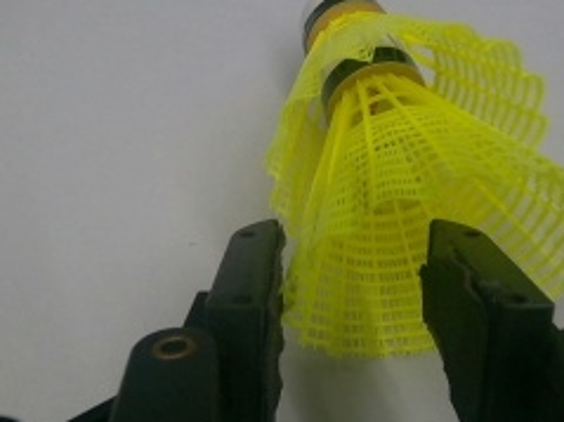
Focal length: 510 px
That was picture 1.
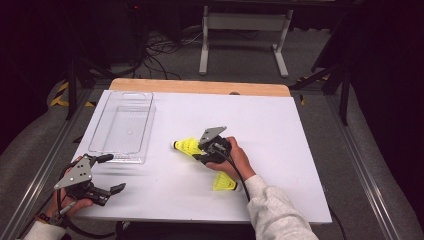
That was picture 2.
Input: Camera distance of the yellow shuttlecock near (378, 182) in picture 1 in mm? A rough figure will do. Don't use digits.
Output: Seventy-nine millimetres
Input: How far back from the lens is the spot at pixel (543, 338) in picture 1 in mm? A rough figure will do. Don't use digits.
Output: Sixty-nine millimetres
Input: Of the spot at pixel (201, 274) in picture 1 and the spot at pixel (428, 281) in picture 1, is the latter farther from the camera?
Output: No
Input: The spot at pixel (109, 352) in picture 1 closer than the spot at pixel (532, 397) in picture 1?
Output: No
